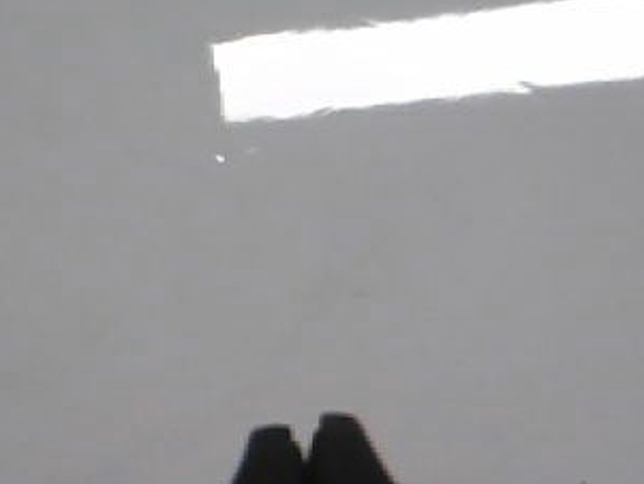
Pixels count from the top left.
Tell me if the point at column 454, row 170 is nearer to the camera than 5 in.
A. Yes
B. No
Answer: B.
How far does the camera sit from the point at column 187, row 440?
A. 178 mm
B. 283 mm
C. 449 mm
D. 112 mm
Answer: B.
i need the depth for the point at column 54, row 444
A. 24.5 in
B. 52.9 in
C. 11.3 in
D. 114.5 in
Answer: C.
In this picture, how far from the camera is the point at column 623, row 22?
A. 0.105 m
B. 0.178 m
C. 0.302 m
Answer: C.
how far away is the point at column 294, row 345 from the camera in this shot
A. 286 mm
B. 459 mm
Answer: A.
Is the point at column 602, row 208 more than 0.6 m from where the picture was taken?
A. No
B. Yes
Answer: A.
